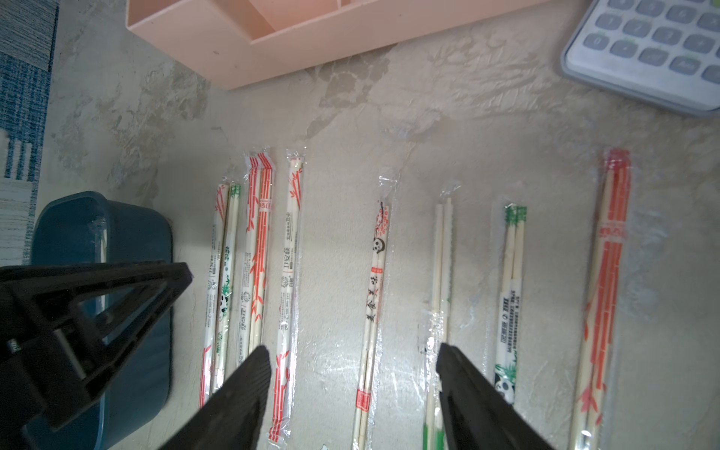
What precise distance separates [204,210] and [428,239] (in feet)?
0.809

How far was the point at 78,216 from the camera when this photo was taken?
31.2 centimetres

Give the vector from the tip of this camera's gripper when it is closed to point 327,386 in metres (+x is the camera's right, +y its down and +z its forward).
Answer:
(-0.024, 0.077, 0.118)

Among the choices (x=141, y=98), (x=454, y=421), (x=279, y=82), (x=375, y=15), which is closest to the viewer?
(x=454, y=421)

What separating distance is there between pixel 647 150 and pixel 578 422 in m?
0.156

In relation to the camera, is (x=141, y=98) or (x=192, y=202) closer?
(x=192, y=202)

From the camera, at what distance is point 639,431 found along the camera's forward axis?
14.1 centimetres

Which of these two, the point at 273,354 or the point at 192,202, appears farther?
the point at 192,202

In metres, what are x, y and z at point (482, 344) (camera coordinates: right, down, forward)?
(0.088, 0.077, 0.173)

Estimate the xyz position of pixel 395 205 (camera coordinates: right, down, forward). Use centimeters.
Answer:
(3.3, -1.4, 20.4)

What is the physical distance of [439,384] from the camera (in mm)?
180

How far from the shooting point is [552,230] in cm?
16.4

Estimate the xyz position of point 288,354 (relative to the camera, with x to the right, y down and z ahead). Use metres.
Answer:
(-0.059, 0.110, 0.228)

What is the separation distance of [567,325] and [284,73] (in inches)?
11.71

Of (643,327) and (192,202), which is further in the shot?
(192,202)

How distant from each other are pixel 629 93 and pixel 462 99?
0.304 feet

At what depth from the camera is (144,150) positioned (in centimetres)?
34.0

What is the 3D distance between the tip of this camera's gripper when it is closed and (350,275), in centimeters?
11.9

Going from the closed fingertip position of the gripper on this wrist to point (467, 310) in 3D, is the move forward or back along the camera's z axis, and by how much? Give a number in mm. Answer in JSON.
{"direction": "forward", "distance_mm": 83}

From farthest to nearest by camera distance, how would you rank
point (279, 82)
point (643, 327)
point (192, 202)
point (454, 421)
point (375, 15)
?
point (192, 202), point (279, 82), point (375, 15), point (643, 327), point (454, 421)

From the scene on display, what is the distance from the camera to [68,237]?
320 millimetres

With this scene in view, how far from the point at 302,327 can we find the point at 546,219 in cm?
20.4

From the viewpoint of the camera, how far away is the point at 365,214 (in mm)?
213

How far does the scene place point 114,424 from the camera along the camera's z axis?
229mm

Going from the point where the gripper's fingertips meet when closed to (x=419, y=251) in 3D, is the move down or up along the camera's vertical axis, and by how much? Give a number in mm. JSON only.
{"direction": "up", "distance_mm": 31}

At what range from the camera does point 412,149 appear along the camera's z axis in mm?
203

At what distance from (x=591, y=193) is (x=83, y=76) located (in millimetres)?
695
